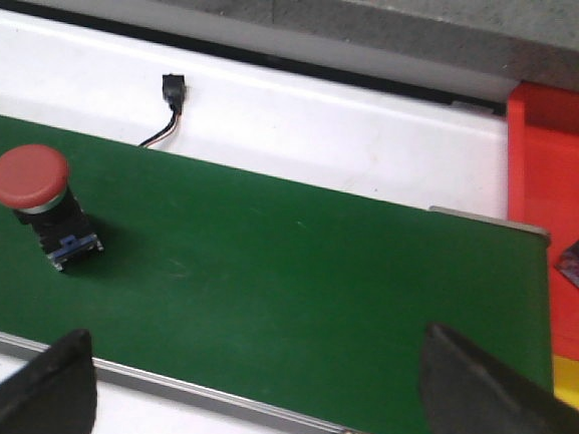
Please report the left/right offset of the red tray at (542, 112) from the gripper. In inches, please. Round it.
Best guess: 10 inches to the right.

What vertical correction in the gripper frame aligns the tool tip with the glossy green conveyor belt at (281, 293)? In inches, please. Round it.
Go 3 inches down.

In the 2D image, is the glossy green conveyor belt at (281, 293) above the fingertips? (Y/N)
Y.

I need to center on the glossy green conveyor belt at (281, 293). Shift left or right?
Easy: right.

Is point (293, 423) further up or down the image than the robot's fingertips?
Point (293, 423) is further down in the image.

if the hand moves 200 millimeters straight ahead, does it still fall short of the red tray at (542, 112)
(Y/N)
Y

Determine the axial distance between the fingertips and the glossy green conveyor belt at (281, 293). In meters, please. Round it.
0.17 meters along the approach axis.

